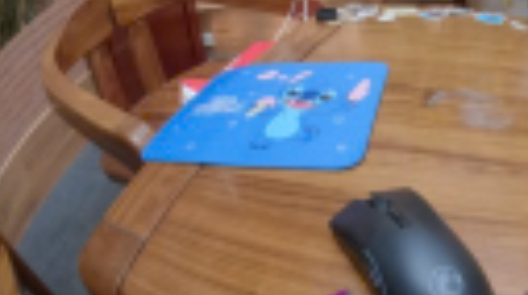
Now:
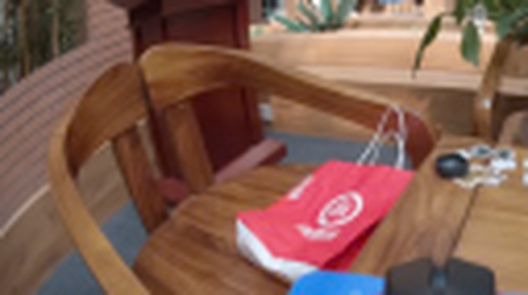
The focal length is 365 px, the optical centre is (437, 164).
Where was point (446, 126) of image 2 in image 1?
hidden
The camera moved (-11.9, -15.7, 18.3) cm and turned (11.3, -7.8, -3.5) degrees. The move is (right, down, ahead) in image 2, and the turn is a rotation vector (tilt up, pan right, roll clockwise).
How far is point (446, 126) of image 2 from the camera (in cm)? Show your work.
In image 1: hidden, so can't triangulate
Estimated depth ≈ 165.4 cm
